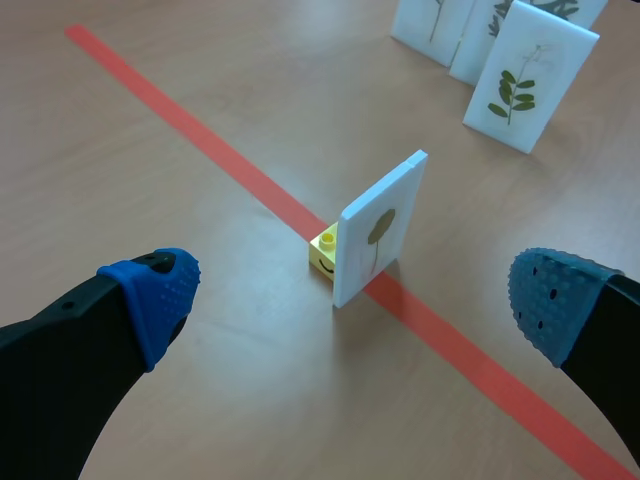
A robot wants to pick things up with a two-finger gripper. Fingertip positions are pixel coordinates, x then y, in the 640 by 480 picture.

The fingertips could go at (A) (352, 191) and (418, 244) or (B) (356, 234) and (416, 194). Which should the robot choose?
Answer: A

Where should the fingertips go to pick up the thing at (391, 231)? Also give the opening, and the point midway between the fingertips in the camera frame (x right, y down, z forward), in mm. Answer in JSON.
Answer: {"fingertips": [[306, 262], [433, 190]], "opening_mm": 87, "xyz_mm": [27, -13, 204]}

